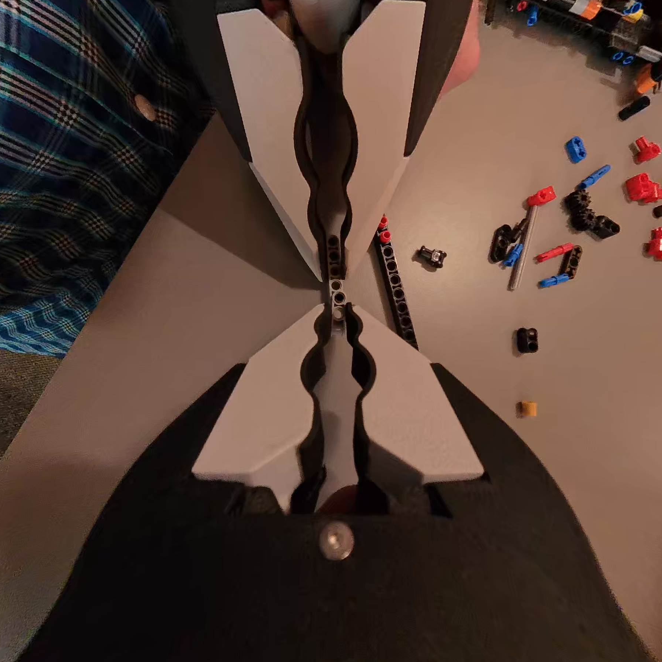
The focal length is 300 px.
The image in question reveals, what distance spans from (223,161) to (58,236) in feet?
0.320

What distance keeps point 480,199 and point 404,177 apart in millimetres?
51

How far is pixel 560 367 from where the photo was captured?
0.183 metres

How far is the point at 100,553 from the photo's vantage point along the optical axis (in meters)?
0.051

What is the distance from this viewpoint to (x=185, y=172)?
0.161 metres

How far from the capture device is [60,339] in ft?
0.867

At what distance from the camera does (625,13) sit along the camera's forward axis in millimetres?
181

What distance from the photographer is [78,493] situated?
146mm

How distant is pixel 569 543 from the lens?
51mm

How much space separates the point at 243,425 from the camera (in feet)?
0.244

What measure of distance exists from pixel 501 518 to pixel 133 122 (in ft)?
0.663

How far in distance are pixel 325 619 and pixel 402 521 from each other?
18mm

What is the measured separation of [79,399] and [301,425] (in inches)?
5.41

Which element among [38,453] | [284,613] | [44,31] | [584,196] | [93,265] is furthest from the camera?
[93,265]

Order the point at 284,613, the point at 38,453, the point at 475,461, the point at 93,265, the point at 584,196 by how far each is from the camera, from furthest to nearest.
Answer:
1. the point at 93,265
2. the point at 584,196
3. the point at 38,453
4. the point at 475,461
5. the point at 284,613

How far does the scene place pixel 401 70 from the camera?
9.9cm

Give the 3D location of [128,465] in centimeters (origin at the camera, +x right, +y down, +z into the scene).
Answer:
(-10.0, 6.6, 14.9)

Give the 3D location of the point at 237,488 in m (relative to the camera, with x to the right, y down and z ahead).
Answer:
(-0.019, 0.032, 0.061)

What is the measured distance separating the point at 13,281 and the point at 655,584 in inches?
16.72

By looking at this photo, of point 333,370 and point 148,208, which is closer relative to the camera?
point 333,370

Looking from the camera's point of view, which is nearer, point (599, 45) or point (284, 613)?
point (284, 613)

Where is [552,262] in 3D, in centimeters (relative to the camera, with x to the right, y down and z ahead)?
(14.2, -4.4, 18.6)

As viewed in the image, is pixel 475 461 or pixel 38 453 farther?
pixel 38 453
